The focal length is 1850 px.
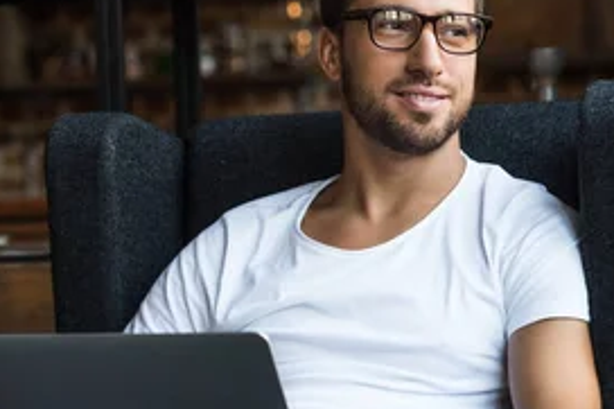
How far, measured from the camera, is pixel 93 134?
7.51 ft

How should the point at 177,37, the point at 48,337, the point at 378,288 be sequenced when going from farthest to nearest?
the point at 177,37, the point at 378,288, the point at 48,337

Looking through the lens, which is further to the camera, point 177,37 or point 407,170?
point 177,37

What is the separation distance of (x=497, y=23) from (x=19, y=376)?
13.7ft

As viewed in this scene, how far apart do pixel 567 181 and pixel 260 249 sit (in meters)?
0.37

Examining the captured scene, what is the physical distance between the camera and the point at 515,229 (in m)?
2.04

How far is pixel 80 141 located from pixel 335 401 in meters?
0.51

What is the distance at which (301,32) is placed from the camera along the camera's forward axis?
19.5 ft

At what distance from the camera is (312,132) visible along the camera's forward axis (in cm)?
240

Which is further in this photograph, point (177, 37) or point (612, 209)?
point (177, 37)

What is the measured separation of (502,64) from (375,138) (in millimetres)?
3664

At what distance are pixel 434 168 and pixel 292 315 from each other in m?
0.24

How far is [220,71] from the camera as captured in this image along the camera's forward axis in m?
5.97

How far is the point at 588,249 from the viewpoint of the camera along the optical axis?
204cm

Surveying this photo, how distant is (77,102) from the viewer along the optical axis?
606 centimetres

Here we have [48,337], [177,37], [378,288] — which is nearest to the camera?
[48,337]

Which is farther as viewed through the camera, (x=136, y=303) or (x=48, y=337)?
(x=136, y=303)

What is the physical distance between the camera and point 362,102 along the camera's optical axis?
2116mm

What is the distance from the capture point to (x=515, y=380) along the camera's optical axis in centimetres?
194

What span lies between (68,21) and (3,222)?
1.29 meters

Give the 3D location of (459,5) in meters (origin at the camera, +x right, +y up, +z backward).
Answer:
(0.17, 0.22, -2.09)

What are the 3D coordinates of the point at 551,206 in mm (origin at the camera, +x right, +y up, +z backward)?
(272, -2, -2091)

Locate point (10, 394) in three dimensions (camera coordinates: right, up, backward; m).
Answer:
(-0.29, -0.19, -1.80)
